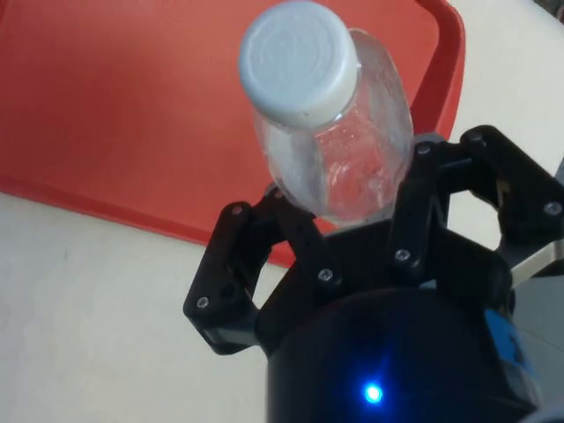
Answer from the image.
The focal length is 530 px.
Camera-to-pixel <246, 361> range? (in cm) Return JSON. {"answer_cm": 48.9}
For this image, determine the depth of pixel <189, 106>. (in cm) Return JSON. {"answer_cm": 39.5}
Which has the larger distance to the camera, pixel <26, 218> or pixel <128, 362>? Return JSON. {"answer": "pixel <128, 362>"}
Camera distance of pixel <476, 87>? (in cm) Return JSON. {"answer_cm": 52.3}
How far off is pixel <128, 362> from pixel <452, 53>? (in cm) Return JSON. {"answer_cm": 38.1}
